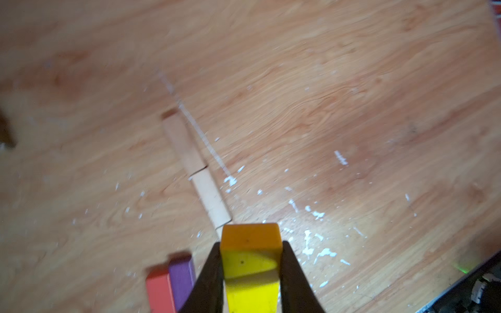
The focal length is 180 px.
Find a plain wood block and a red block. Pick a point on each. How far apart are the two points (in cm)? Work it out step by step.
Plain wood block: pixel (174, 126), depth ≈ 23.7 cm
Red block: pixel (159, 289), depth ≈ 23.0 cm
Difference across the image ≈ 20.3 cm
Depth difference = 23.7 − 23.0 = 0.7 cm
Total distance = √(difference across the image² + depth difference²) = √(20.3² + 0.7²) = 20.3 cm
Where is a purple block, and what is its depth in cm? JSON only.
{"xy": [181, 269], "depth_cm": 23.3}
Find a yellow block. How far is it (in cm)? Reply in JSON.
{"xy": [251, 242], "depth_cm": 8.2}
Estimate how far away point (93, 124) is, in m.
0.227
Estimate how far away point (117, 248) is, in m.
0.234
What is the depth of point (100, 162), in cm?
22.9
